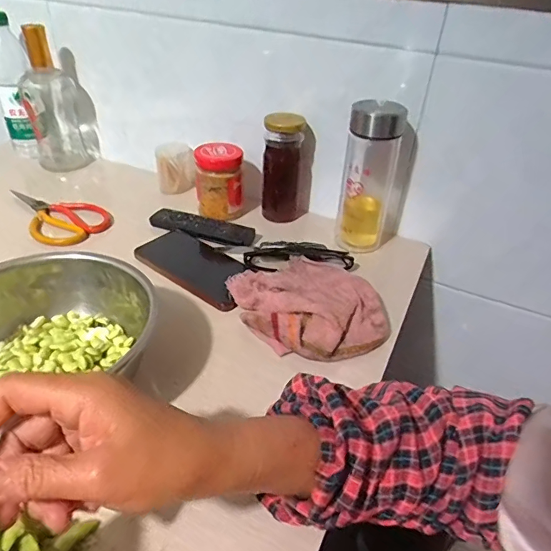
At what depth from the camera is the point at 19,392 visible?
0.235 meters

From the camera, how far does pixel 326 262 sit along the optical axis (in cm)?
57.7

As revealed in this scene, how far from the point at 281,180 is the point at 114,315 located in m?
0.306

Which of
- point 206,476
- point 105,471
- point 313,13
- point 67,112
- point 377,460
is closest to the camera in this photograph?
point 105,471

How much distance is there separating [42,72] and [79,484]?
0.712 m

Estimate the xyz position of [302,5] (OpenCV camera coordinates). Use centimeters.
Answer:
(3.6, -35.6, 60.3)

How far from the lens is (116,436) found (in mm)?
228

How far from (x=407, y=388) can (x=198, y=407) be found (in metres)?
0.182

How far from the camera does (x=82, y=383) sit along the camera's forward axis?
240 millimetres

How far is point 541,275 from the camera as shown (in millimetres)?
631

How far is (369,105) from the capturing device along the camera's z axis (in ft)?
1.725

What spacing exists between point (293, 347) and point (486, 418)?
18.1cm

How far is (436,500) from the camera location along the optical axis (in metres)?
0.324

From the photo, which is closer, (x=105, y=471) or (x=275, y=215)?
(x=105, y=471)

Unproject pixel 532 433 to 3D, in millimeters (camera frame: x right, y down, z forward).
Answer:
(180, 110, 319)

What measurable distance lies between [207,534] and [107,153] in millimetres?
708

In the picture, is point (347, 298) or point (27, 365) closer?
point (27, 365)

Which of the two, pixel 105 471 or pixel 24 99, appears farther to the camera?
pixel 24 99

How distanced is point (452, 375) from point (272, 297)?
444mm

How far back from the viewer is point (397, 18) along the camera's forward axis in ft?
1.719

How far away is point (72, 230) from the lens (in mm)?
626

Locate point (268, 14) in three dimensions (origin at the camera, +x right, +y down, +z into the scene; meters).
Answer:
(-0.010, -0.369, 0.646)

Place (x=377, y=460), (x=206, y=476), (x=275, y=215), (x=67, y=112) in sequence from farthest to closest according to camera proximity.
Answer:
(x=67, y=112)
(x=275, y=215)
(x=377, y=460)
(x=206, y=476)
